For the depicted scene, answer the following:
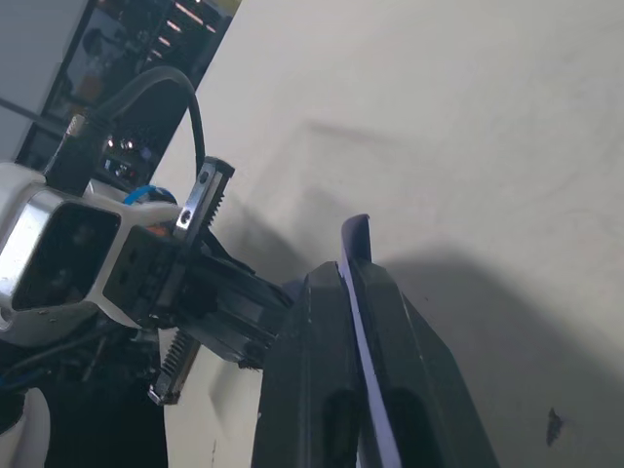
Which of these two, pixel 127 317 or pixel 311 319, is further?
pixel 127 317

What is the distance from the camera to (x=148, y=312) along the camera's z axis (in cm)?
16.5

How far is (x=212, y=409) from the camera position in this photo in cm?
19.8

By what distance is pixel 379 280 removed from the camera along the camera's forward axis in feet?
0.260

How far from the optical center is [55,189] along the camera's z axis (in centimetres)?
15.5

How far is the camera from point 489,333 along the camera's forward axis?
0.106 meters

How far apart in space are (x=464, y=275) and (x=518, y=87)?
0.223 ft

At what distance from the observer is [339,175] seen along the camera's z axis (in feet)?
0.659

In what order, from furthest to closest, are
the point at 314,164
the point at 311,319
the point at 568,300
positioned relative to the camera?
the point at 314,164 > the point at 568,300 > the point at 311,319

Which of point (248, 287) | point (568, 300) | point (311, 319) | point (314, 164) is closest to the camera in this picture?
point (311, 319)

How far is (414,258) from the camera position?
0.139m

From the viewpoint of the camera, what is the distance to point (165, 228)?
0.186 metres

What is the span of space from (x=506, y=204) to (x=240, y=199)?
0.213 metres

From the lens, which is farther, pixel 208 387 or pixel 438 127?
pixel 208 387

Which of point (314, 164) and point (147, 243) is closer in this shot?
point (147, 243)

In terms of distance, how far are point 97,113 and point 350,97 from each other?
0.130 meters

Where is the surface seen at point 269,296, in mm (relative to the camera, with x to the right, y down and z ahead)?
(-17, 27, 157)

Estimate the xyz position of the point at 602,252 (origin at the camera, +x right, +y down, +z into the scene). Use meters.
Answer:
(0.071, 0.005, 0.092)

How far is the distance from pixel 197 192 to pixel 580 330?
0.148 metres

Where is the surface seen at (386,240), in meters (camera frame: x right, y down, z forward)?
(0.030, 0.004, 0.154)

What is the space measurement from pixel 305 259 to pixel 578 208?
0.412 feet

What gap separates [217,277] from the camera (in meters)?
0.168

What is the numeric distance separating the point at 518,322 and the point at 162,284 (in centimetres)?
13.7
